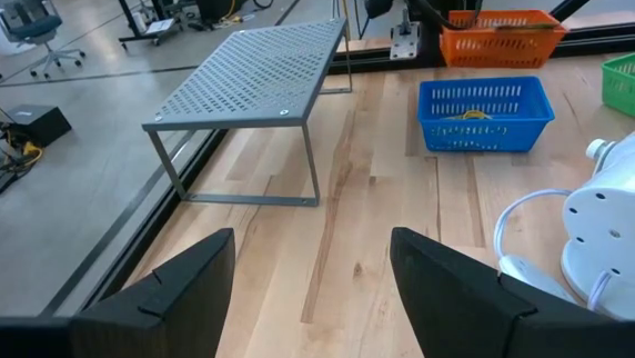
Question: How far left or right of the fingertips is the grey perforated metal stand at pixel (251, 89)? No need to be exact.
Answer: left by 5 cm

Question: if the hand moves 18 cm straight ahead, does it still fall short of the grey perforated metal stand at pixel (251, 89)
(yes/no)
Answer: yes

